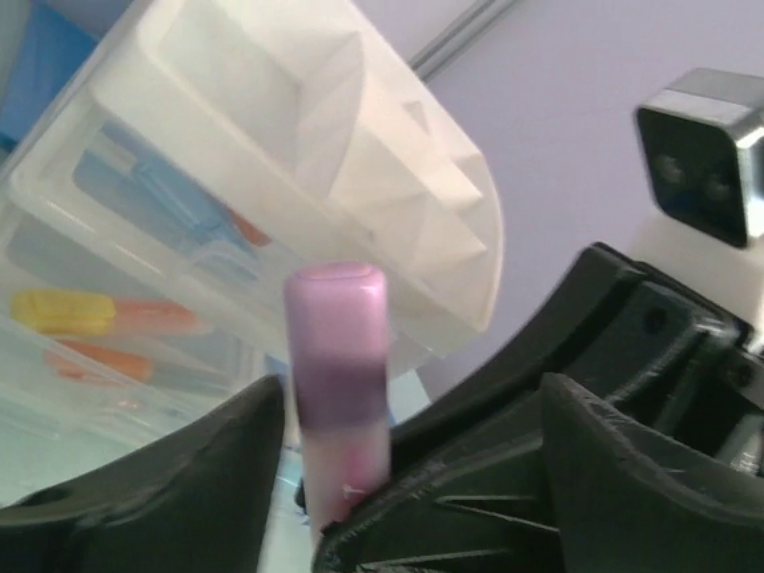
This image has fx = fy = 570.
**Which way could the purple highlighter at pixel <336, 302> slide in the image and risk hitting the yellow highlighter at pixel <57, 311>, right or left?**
Left.

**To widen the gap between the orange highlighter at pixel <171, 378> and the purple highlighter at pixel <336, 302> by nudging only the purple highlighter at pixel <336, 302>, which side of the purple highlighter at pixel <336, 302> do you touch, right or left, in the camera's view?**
Left.

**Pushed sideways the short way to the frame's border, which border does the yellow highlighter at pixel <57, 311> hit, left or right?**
Left.

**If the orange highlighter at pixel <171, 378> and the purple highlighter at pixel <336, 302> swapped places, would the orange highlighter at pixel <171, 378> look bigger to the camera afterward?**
Yes.

